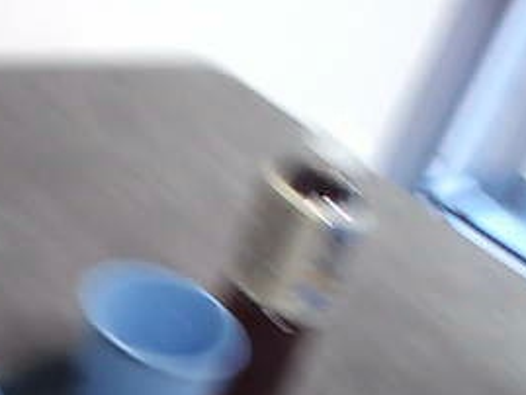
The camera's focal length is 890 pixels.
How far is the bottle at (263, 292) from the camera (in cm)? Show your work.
Actual size: about 6.4 cm
Edge pixels: (226, 279), (324, 313)
Size in pixels = sqrt((324 - 226)^2 + (313 - 279)^2) = 104 px
Distance = focal length * actual size / size in pixels = 890 * 6.4 / 104 = 54.8 cm
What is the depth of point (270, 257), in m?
0.519
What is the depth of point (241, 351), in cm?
56.1
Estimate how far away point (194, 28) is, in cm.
119.6
